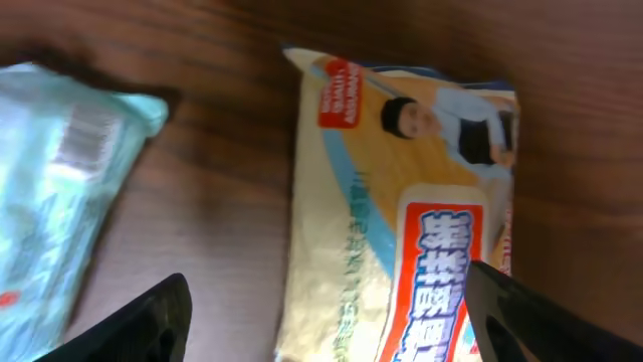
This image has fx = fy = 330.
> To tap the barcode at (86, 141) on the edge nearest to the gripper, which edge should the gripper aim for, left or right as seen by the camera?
right
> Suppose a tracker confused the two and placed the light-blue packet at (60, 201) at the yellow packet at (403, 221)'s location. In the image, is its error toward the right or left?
right
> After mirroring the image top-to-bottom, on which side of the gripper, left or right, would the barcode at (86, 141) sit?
left
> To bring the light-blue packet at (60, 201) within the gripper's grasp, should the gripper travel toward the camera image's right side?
no
